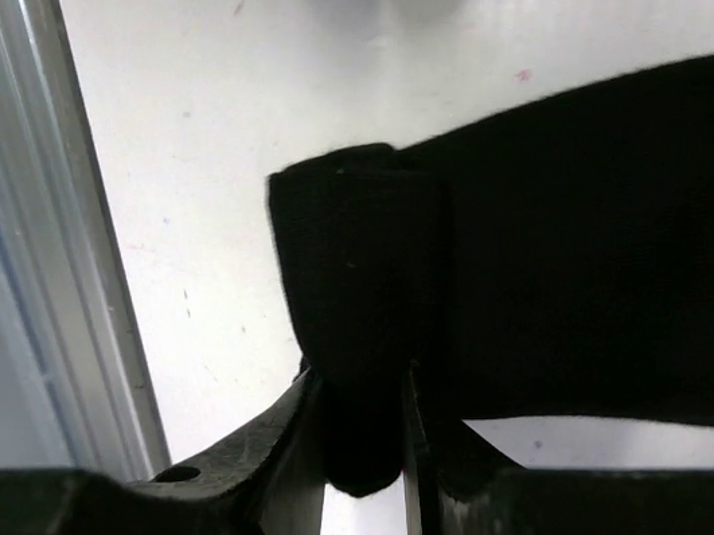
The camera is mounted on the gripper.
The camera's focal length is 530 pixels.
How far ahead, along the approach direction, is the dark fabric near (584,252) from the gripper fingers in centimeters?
0.8
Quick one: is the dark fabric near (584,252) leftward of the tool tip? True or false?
false
